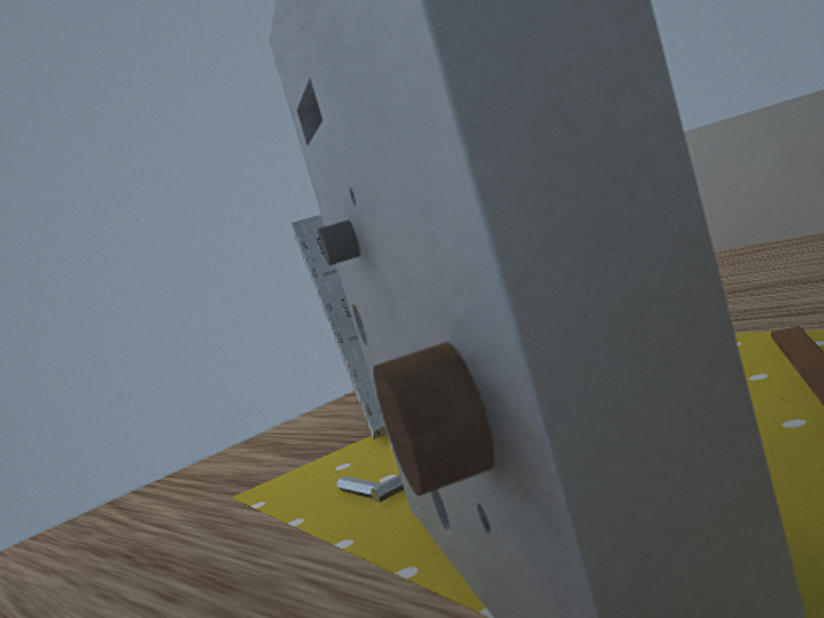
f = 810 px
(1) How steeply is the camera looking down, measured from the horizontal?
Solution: ~6 degrees
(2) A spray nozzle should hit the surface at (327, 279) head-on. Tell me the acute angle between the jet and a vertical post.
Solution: ~52 degrees
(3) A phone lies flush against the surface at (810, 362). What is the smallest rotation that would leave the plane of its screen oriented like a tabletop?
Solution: ~0 degrees
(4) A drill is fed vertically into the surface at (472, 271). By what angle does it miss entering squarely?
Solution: ~90 degrees
